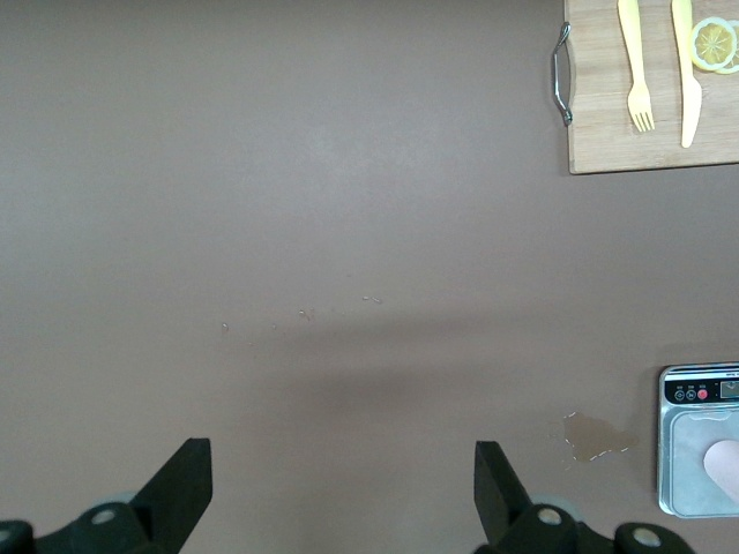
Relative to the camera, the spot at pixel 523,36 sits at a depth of 53.9 centimeters.
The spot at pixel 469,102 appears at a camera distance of 54.9 centimeters.
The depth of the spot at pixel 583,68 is 54.0 centimeters.
